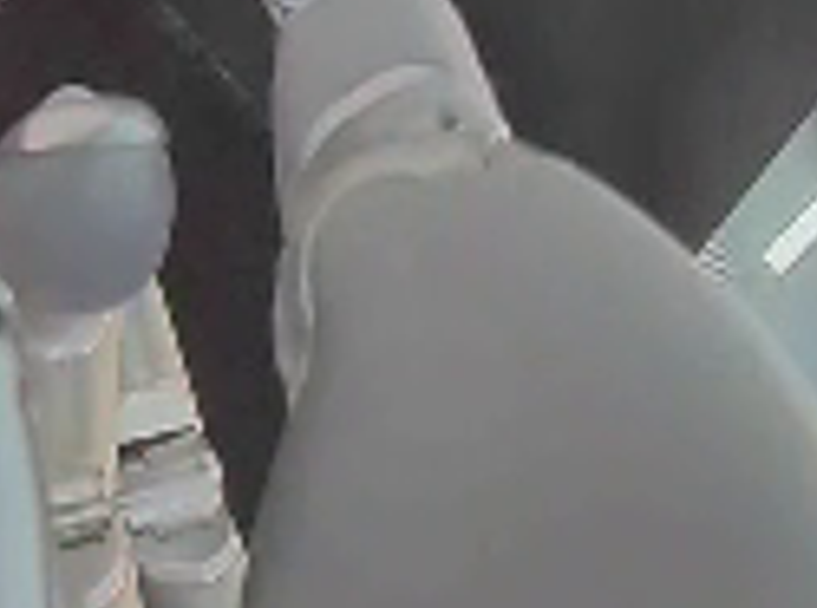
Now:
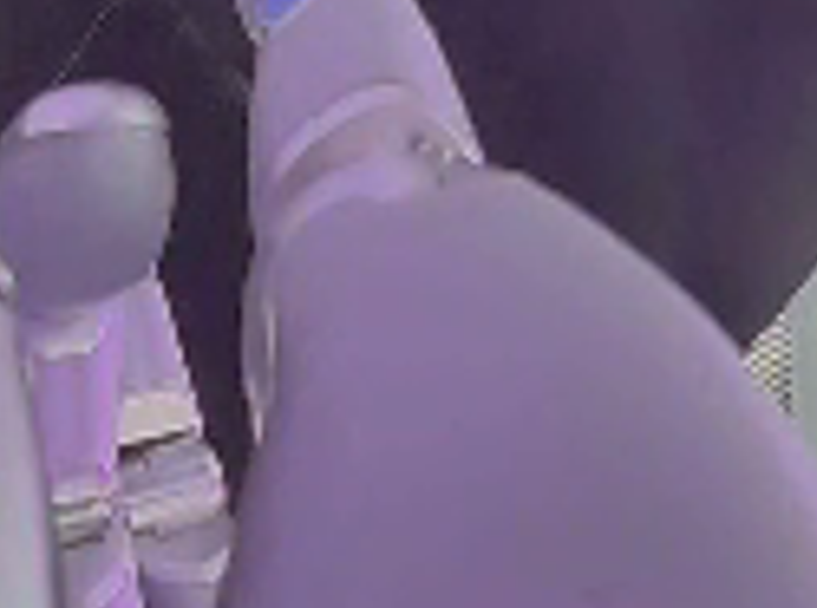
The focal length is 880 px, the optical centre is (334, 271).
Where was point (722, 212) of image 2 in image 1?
[658, 138]
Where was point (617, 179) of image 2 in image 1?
[546, 105]
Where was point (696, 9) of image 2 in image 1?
out of view
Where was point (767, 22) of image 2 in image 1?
out of view
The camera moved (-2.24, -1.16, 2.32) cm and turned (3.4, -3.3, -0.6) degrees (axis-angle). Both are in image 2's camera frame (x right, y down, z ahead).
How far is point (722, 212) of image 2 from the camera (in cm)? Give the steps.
Match in image 1: (658, 138)
Lens distortion: too large to triangulate
Depth ≈ 125.9 cm
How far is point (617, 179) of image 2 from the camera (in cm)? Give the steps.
Match in image 1: (546, 105)
Lens distortion: too large to triangulate
Depth ≈ 123.5 cm
